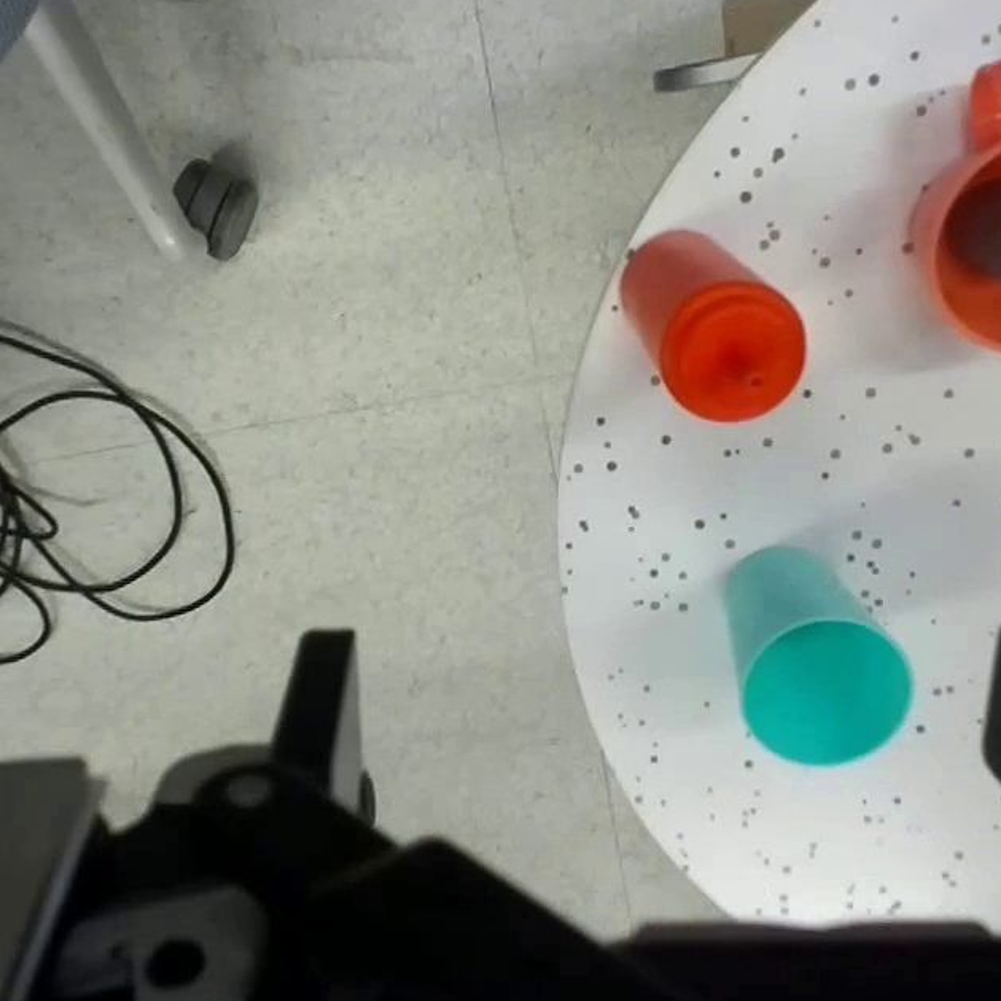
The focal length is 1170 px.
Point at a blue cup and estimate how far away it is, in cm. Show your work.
Pixel: (826, 685)
Opposite edges: (743, 711), (863, 608)
Apparent size = sqrt((863 - 743)^2 + (711 - 608)^2) = 158 px
True size: about 4.2 cm
Depth = focal length * true size / apparent size = 1170 * 4.2 / 158 = 31.1 cm
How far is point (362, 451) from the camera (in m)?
0.979
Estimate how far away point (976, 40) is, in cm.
32.3
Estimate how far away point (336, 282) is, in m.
0.928
